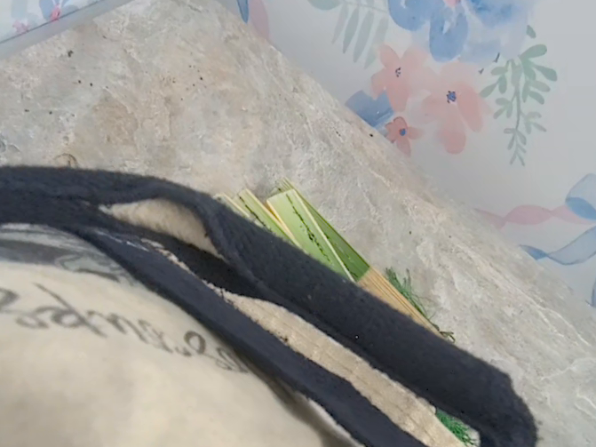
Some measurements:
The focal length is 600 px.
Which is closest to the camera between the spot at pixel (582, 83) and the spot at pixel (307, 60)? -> The closer one is the spot at pixel (582, 83).
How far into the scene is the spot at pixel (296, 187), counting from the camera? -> Around 564 millimetres.
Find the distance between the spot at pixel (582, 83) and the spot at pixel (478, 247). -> They're about 183 millimetres apart.
